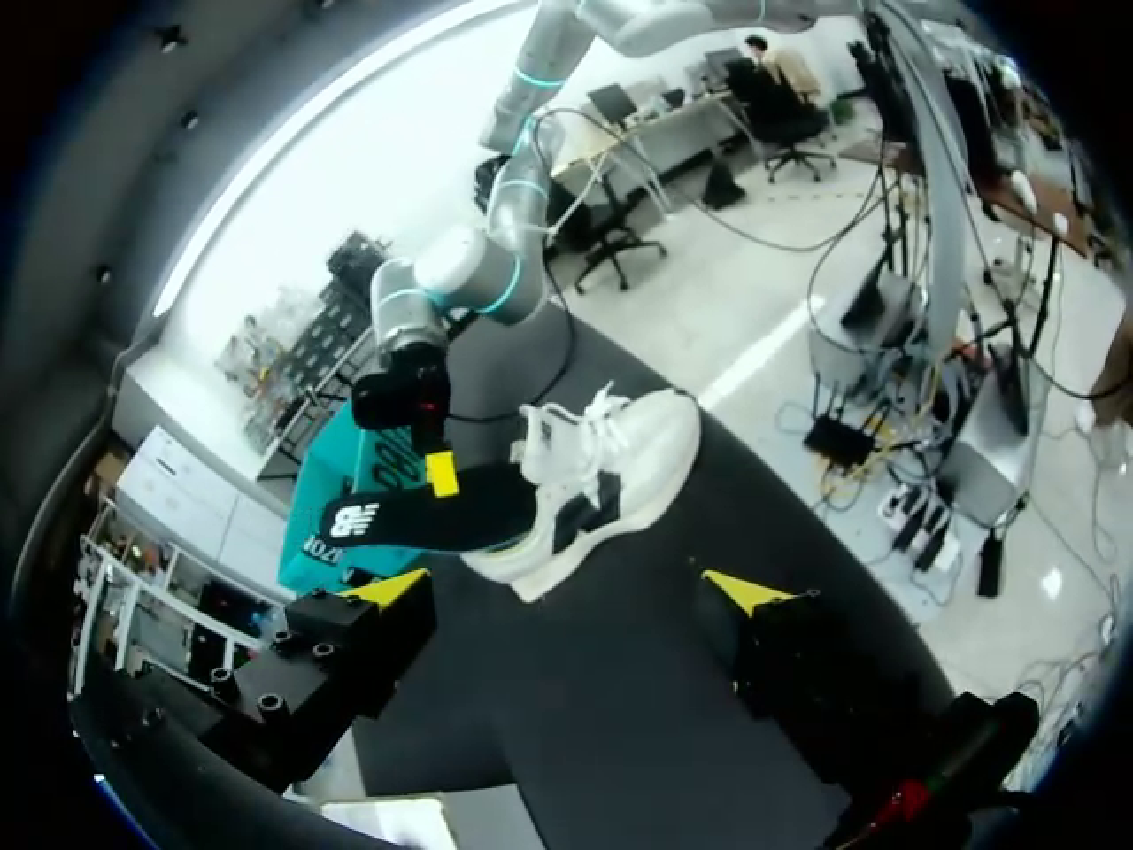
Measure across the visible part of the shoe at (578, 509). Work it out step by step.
Actual size ≈ 22.7 cm
Edge pixels: (546, 592), (622, 397)
Size in the image = sqrt((622 - 546)^2 + (592 - 397)^2) = 209 px
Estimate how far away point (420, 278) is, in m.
0.43
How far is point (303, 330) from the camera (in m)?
2.36
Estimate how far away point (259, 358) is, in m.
2.50
